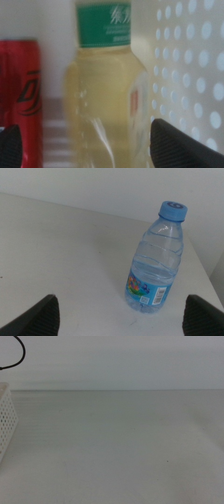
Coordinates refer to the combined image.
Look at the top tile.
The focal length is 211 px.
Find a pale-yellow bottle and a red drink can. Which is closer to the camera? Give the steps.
Pale-yellow bottle: at (107, 97), depth ≈ 20.4 cm
Red drink can: at (6, 88), depth ≈ 18.3 cm
Compare the depths: 18.3 < 20.4
Closer to the camera: red drink can
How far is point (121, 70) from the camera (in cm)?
20.1
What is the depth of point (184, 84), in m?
0.211
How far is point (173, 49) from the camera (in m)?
0.207
